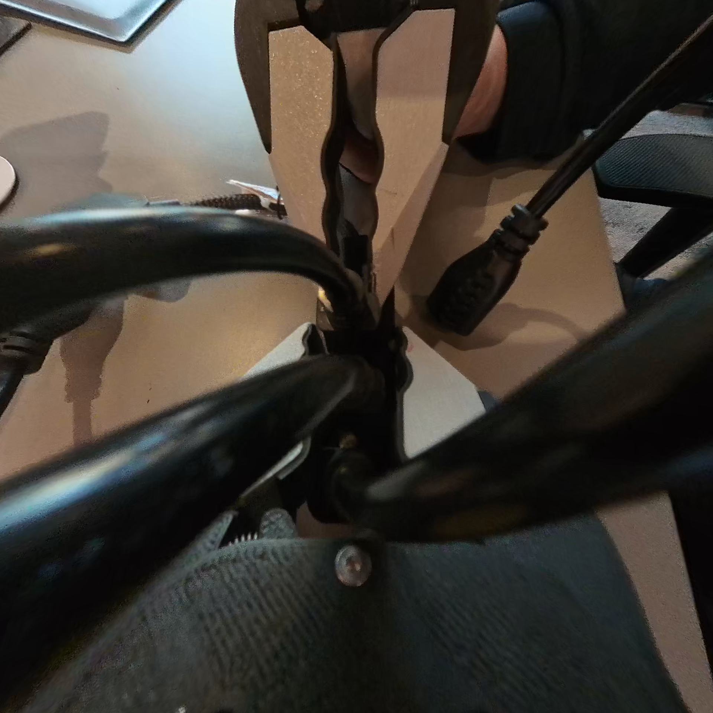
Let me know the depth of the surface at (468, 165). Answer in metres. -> The depth is 0.224 m.
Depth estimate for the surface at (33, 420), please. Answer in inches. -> The camera is 6.0 in from the surface at (33, 420).
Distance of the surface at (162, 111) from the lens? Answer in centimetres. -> Roughly 23.0 cm from the viewpoint.
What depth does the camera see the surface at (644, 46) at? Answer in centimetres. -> Approximately 19.0 cm.
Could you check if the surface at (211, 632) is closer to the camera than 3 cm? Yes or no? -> No.
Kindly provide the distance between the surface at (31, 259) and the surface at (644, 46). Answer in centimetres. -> Best guess: 32.6 cm.
